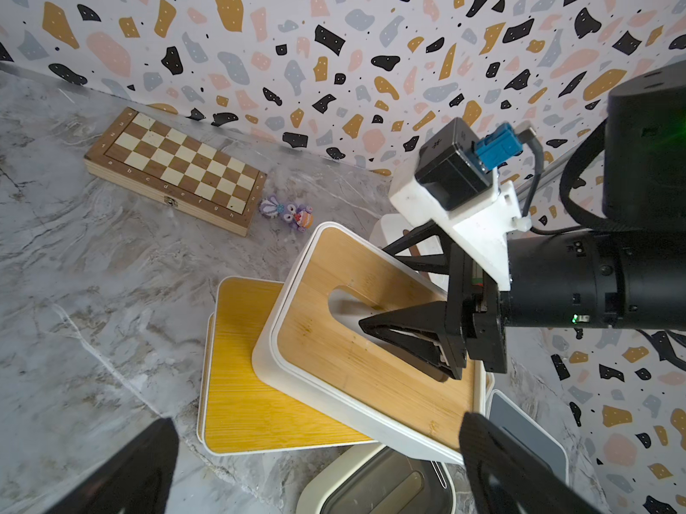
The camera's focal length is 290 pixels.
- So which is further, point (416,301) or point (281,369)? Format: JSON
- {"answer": "point (416,301)"}
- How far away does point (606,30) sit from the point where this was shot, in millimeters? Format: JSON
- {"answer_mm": 548}
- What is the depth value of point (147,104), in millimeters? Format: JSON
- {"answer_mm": 519}
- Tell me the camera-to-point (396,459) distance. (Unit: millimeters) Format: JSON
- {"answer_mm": 368}
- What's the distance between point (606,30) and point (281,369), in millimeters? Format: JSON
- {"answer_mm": 749}
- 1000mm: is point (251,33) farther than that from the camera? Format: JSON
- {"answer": false}
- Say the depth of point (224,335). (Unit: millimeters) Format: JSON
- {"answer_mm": 220}
